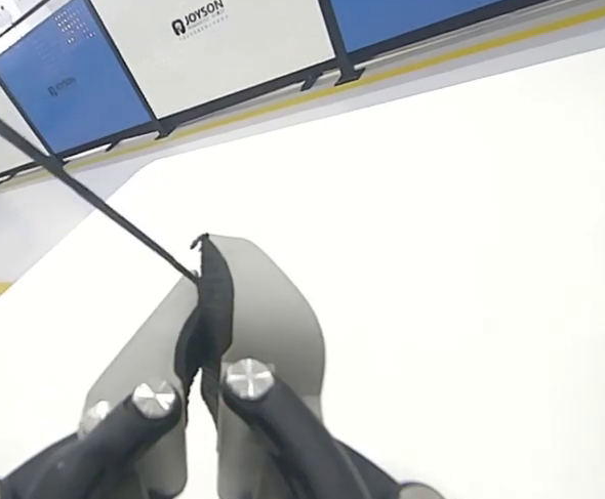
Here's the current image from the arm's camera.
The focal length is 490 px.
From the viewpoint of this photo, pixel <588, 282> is 24.5cm away.
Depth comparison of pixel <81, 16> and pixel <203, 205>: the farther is pixel <81, 16>.
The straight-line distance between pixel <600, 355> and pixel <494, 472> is 6.8cm.
